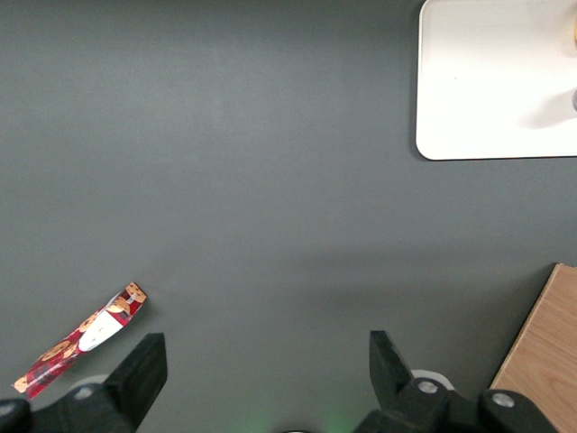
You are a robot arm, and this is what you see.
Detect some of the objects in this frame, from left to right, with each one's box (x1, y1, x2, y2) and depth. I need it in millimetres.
1. red cookie box: [13, 282, 147, 399], 566 mm
2. white tray: [417, 0, 577, 160], 591 mm

